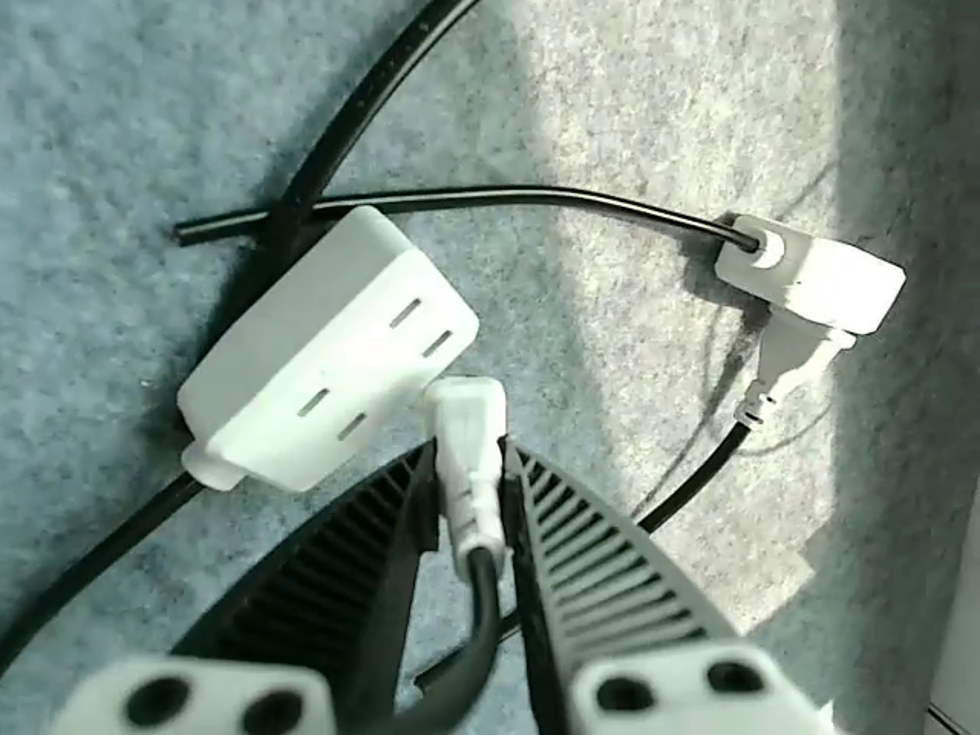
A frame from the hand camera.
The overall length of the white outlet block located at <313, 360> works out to 5.9 cm.
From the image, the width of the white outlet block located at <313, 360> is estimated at 3.3 cm.
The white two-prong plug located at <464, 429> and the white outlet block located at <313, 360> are 2.9 cm apart.
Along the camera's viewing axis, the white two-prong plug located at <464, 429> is 12.5 cm out.
